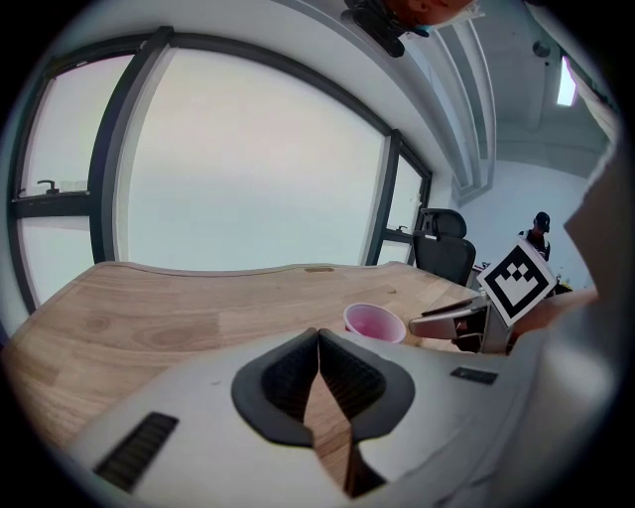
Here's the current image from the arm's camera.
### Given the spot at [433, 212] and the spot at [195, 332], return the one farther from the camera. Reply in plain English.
The spot at [433, 212] is the more distant one.

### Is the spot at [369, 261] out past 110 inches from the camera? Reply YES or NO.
NO

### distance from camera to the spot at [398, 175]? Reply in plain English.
47 inches or so.

